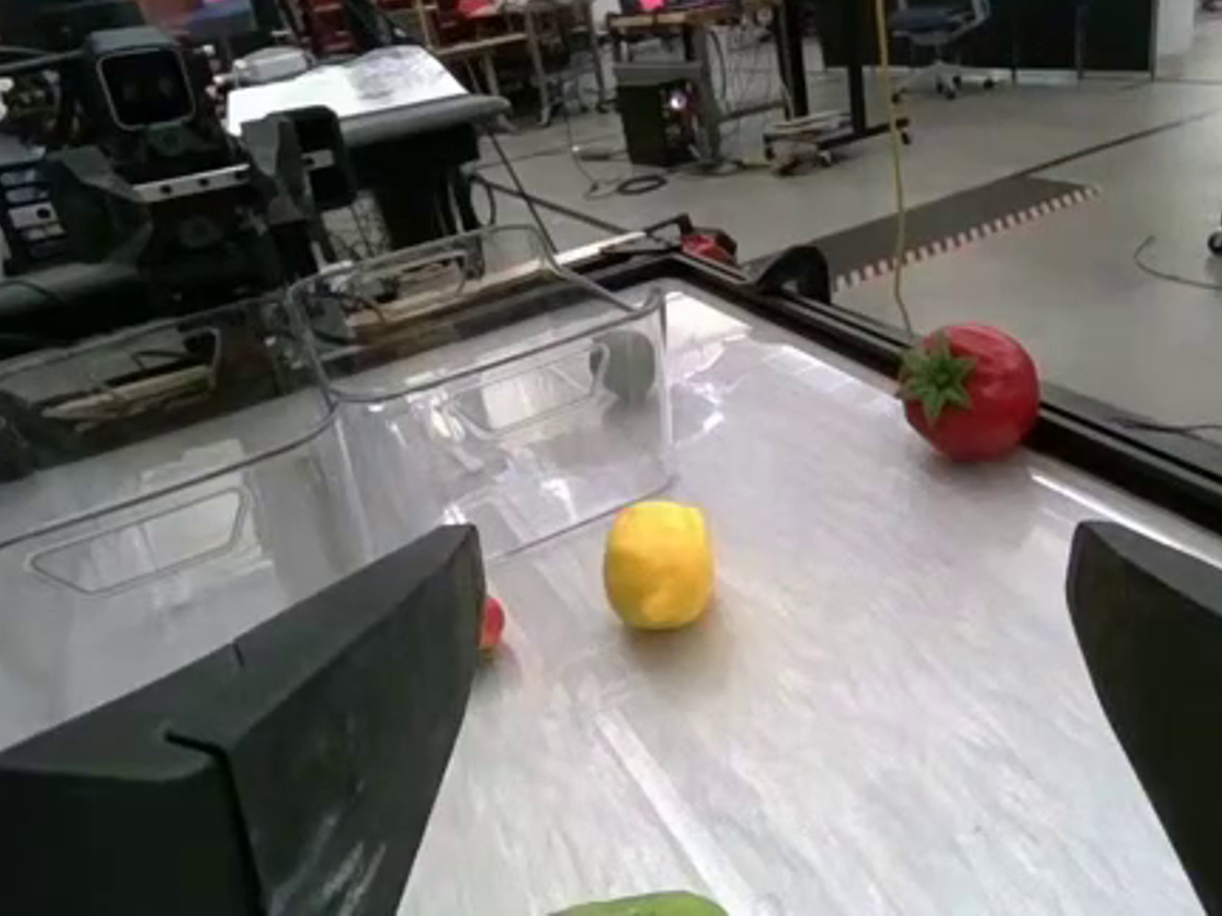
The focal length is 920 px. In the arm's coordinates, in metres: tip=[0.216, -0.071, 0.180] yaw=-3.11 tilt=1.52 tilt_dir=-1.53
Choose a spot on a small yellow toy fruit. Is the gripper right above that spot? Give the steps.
Small yellow toy fruit: at (659, 548)
Where the gripper would land: below the image
Error right in the image ≈ -0.047 m
Error up in the image ≈ 0.231 m
Image right, in the arm's axes = (cos(yaw), sin(yaw)) = (cos(-3.11), sin(-3.11)) = (-1.000, -0.032)
Image up, in the arm's axes = (-sin(yaw), cos(yaw)) = (0.032, -1.000)
Move = error right * image right + error up * image up = -0.047 * (-1.000, -0.032) + 0.231 * (0.032, -1.000) = (0.054, -0.229) m
Target = tip + move = (0.216, -0.071) + (0.054, -0.229) = (0.270, -0.300) m
Distance to move = sqrt(0.054^2 + (-0.229)^2) = 0.235 m
Lined up (within 0.02 m)? 0.235 >= 0.02, so no
